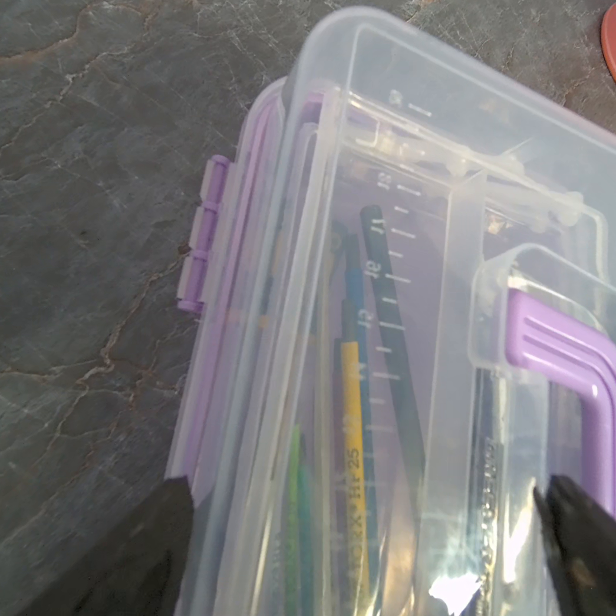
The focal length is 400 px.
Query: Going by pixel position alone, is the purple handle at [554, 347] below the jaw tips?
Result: no
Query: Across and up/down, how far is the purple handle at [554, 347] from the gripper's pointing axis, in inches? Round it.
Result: 2 inches to the right, then 1 inch up
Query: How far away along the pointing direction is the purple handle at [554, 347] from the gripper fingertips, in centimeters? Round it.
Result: 2 centimeters
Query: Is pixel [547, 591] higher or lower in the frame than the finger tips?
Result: lower
